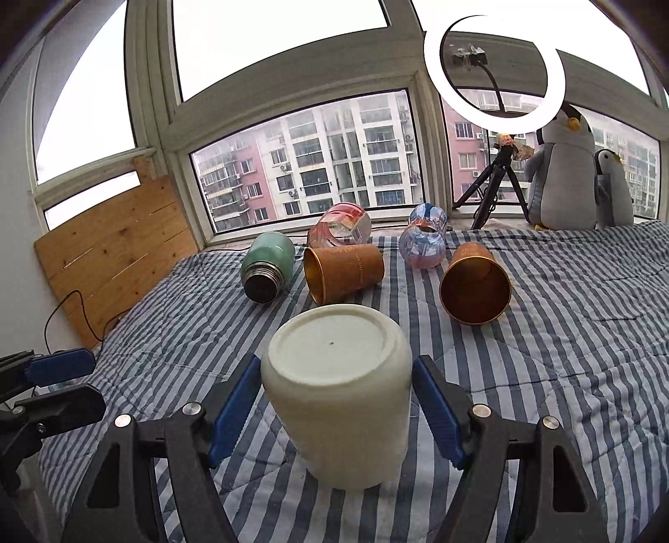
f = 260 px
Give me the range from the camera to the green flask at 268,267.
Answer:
Roughly 335 mm
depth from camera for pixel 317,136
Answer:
Roughly 544 mm
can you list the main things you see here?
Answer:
there's a cream cup between gripper jaws, a green flask, two brown cups, two clear bottle-like items, a ring light on a tripod, toy penguins and a striped cloth.
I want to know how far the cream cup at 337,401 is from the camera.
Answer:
Roughly 87 mm
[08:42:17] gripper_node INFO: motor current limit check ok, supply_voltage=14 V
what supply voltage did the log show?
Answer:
the log shows a supply voltage of 14 V.
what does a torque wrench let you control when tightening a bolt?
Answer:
how much torque is applied
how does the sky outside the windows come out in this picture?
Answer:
it's blown out to plain white.
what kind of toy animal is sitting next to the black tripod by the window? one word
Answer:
penguin
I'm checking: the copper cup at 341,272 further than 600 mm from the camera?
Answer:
No
